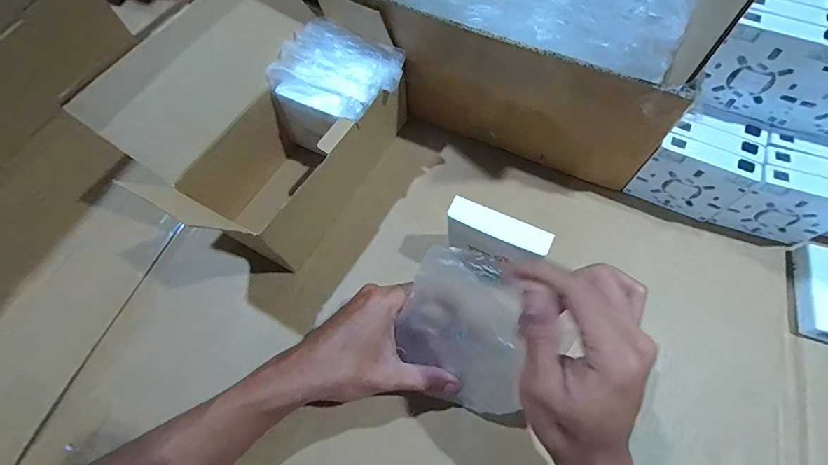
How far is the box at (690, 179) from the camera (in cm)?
40.8
